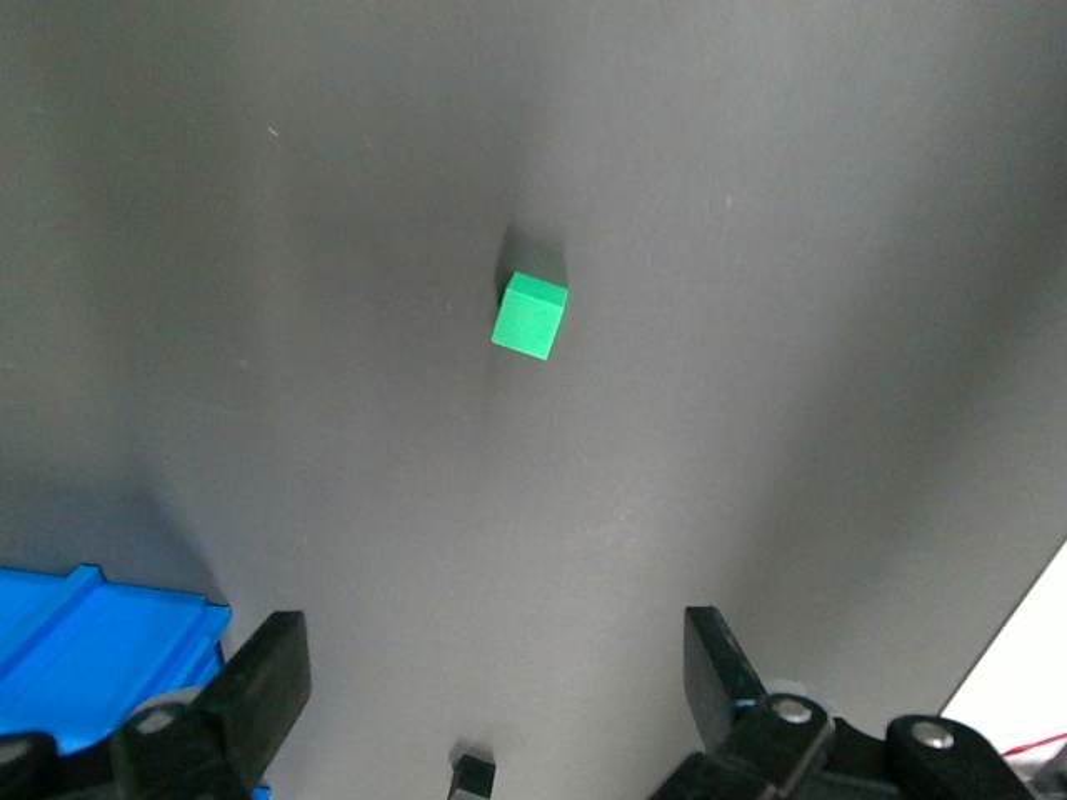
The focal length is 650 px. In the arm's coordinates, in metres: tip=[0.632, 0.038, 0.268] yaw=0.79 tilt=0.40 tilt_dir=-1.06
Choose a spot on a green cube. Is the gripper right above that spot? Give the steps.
Green cube: pixel (530, 309)
Spot straight below the gripper: (569, 309)
Gap right in the picture ≈ -0.020 m
Gap up in the picture ≈ 0.011 m
Picture right, in the arm's axes = (cos(yaw), sin(yaw)) = (cos(0.79), sin(0.79)) = (0.704, 0.710)
Picture up, in the arm's axes = (-sin(yaw), cos(yaw)) = (-0.710, 0.704)
Move = gap right × picture right + gap up × picture up = -0.020 × (0.704, 0.710) + 0.011 × (-0.710, 0.704) = (-0.022, -0.006) m
Goal = tip + move = (0.632, 0.038) + (-0.022, -0.006) = (0.610, 0.032) m
Distance to move = √((-0.022)² + (-0.006)²) = 0.023 m
Lined up (within 0.02 m)? 0.023 ≥ 0.02, so no
